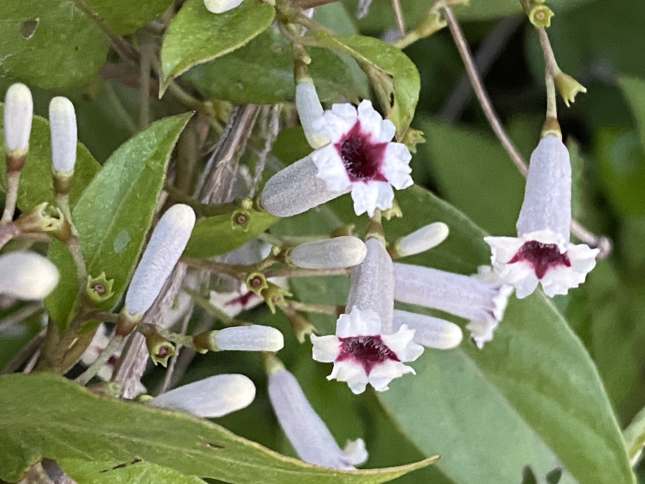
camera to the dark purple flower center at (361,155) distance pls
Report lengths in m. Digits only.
0.073
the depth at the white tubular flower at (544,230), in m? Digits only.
0.080
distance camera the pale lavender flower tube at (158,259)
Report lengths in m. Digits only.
0.072
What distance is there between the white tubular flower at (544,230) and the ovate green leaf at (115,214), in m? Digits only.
0.033
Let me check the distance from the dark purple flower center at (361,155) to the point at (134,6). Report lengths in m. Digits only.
0.023
